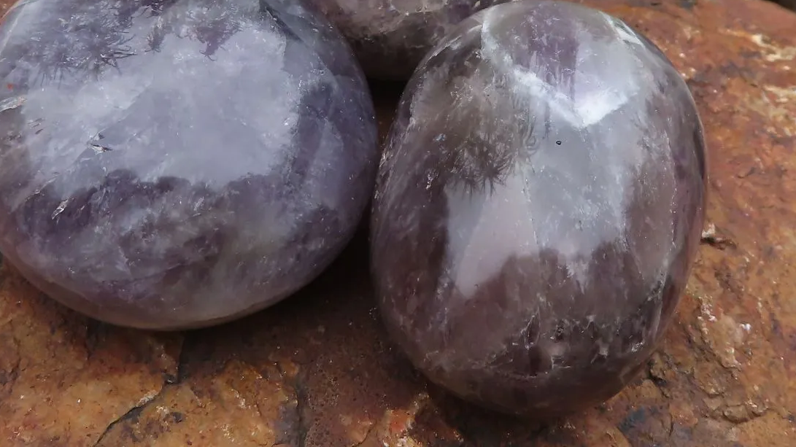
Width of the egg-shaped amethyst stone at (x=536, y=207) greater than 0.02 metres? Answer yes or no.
Yes
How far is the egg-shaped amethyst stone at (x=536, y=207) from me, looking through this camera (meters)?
0.208 metres
